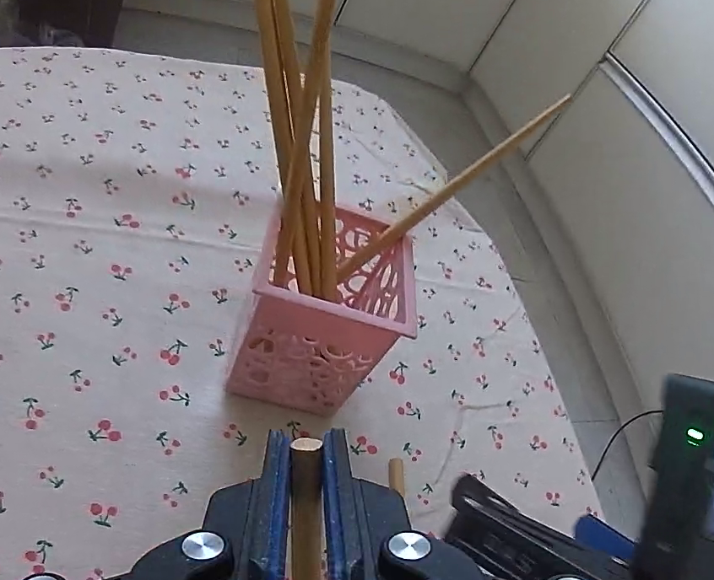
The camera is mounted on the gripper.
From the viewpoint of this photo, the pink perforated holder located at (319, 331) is 24 cm away.
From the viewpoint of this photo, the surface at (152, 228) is 34 cm away.
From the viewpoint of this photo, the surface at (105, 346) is 27 cm away.
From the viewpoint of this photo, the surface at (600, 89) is 91 cm away.
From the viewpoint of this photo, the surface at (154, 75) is 44 cm away.
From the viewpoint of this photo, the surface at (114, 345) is 27 cm away.
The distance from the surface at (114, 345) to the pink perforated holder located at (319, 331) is 13 cm.
